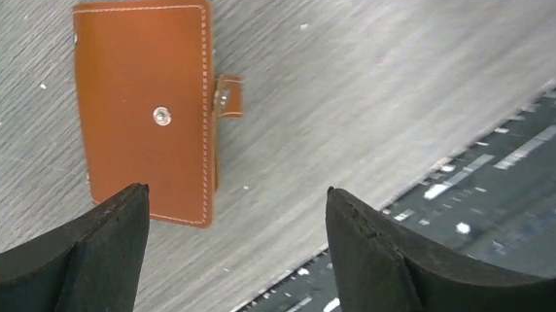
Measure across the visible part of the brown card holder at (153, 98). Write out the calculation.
Physical size ~ 10.2 cm
Opposite edges: (154, 0), (166, 221)
Size in pixels = sqrt((166 - 154)**2 + (221 - 0)**2) = 221 px
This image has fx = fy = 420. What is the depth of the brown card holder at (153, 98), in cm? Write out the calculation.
Distance from the camera = focal length * physical size / size in pixels = 420 * 10.2 / 221 = 19.4 cm
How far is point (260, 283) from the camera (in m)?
0.252
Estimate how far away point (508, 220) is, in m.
0.236
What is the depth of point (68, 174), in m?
0.240
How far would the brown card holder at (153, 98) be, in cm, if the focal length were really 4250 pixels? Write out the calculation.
Distance from the camera = focal length * physical size / size in pixels = 4250 * 10.2 / 221 = 196.2 cm
